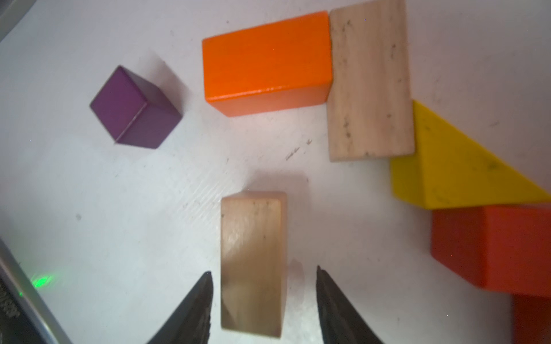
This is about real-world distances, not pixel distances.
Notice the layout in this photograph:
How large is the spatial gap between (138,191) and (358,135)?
0.140m

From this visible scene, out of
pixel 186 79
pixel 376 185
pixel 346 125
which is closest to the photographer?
pixel 346 125

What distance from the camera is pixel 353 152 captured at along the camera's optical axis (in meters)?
0.081

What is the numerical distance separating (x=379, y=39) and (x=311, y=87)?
0.031m

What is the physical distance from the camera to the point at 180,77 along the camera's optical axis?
4.98 inches

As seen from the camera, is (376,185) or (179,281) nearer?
(376,185)

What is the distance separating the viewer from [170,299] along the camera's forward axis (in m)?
0.130

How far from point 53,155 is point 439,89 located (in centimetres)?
25.9

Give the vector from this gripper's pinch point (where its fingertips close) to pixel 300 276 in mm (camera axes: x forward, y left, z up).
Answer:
(19, -19, -7)

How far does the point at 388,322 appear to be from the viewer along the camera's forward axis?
0.105m

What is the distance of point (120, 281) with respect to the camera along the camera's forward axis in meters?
0.137

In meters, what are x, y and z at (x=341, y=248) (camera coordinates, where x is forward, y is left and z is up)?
(0.109, -0.042, -0.041)

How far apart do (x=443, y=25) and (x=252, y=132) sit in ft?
0.367

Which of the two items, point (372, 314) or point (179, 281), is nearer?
point (372, 314)

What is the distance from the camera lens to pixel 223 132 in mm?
121

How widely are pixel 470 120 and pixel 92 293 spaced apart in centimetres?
25.9

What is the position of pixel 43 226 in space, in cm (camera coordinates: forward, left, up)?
(15.0, 17.5, -4.0)

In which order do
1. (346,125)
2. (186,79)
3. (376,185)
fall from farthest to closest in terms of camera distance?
(186,79) → (376,185) → (346,125)

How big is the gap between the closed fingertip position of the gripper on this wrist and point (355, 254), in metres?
0.051

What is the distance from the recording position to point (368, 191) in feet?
0.348

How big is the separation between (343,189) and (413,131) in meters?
0.043

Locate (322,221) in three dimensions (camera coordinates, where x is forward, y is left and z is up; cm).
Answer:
(11.1, -3.1, -2.7)

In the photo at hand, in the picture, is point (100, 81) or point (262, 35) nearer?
point (262, 35)

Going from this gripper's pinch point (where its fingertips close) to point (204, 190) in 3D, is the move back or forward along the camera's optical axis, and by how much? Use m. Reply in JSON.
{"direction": "forward", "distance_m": 0.029}

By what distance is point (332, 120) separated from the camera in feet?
0.270

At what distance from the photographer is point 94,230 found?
141mm

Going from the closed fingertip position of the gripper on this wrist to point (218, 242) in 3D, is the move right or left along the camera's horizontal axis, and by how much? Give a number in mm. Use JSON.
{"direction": "left", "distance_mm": 32}
